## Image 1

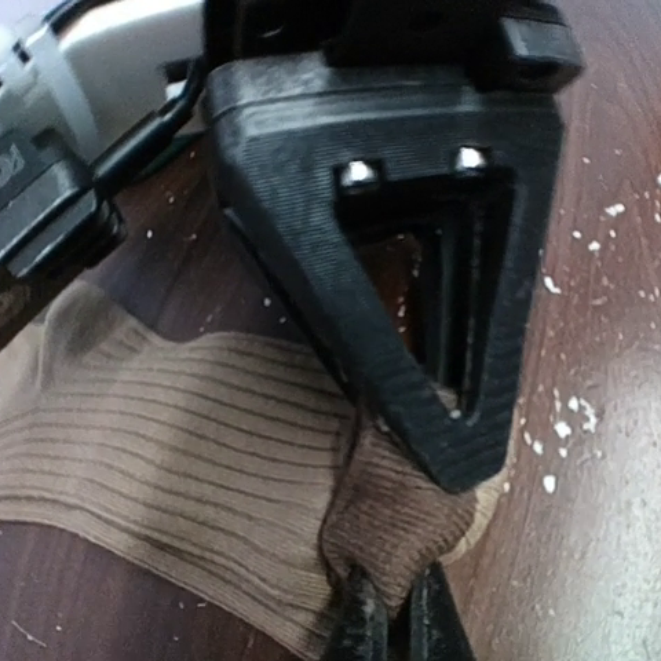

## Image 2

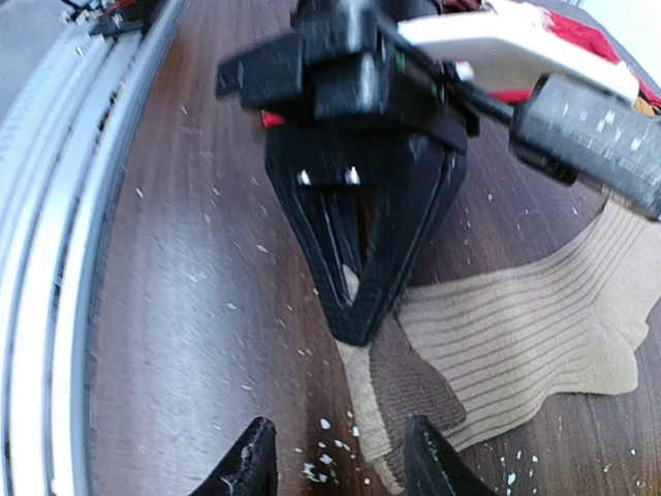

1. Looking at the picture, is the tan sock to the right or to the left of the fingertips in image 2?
Right
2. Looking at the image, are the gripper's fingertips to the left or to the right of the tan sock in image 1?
Right
